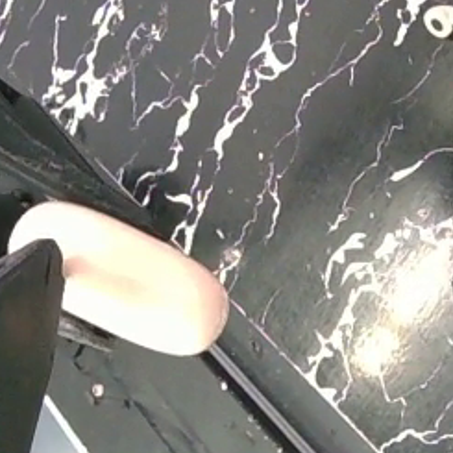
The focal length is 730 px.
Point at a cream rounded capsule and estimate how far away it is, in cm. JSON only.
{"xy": [132, 283], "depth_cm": 16.2}
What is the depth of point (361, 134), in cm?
37.6
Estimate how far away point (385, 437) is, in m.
0.36
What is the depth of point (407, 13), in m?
0.36
